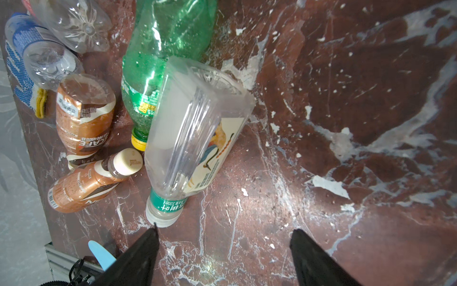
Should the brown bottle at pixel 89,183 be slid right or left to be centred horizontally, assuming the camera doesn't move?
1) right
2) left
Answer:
1)
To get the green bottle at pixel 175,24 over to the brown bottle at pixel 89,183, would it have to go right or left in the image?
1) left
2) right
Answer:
1)
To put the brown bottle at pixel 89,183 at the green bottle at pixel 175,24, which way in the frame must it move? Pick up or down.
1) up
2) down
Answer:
1)
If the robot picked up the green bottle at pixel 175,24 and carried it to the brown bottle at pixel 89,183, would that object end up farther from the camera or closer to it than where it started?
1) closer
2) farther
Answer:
2)
